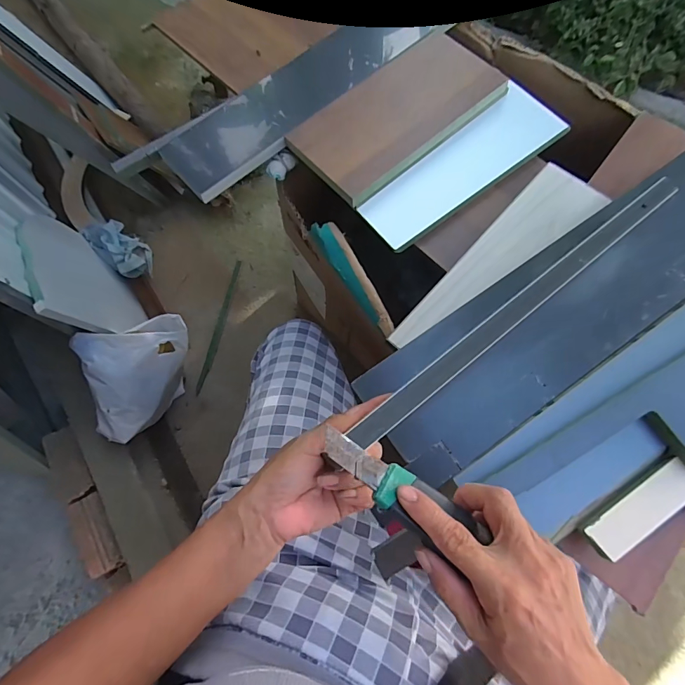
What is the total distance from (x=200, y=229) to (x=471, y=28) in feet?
2.75

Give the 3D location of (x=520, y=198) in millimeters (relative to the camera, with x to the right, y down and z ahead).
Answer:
(217, -175, 490)

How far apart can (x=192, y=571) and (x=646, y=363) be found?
43.5 cm

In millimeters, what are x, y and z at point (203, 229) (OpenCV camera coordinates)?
(-404, -327, 1168)

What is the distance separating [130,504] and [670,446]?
3.037 ft

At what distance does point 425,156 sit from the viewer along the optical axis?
0.51 metres

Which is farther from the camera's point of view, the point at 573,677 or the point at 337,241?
the point at 337,241

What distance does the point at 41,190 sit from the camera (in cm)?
107.1

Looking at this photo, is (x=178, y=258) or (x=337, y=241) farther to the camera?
(x=178, y=258)

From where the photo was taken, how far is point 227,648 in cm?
29.2

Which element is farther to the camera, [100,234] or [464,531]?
[100,234]

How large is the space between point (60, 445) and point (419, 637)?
0.97 meters

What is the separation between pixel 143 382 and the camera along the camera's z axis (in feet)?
2.70

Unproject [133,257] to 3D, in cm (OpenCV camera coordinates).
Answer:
(-53.0, -21.4, 102.1)

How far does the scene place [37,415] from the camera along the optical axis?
3.729 feet

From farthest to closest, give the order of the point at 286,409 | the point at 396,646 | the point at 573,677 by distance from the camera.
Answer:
the point at 286,409 > the point at 396,646 > the point at 573,677

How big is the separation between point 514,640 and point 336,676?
127 mm

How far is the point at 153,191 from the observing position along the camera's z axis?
1135 mm

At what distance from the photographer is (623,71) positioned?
4.006ft

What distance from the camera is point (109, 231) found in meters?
1.05

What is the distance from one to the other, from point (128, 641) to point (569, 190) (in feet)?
1.97

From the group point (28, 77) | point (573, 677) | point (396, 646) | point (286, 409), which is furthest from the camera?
point (28, 77)

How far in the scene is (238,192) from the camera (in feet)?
3.96
